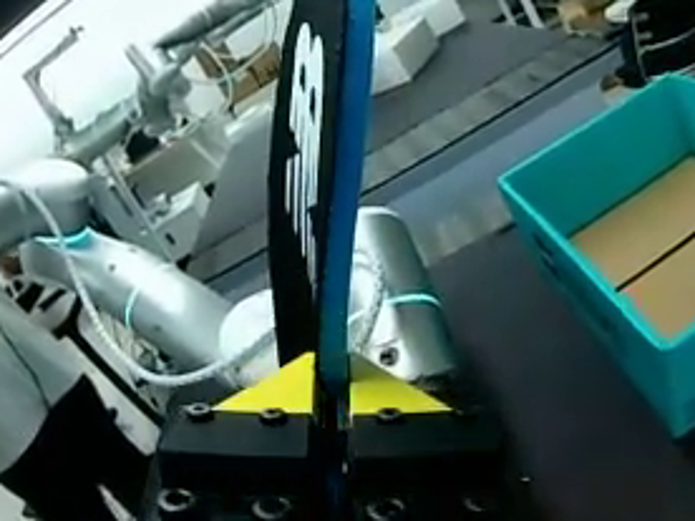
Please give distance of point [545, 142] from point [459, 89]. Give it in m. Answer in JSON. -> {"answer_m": 0.37}
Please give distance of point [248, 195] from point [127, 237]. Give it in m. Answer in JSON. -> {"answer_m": 0.68}
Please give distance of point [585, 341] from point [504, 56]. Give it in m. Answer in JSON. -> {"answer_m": 1.20}
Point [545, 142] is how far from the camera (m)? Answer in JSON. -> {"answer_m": 1.22}
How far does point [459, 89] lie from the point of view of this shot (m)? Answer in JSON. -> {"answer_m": 1.47}
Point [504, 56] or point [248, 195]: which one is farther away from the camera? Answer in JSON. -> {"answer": "point [248, 195]"}
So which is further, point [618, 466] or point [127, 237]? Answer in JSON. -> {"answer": "point [127, 237]"}
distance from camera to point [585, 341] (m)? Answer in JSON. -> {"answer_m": 0.55}
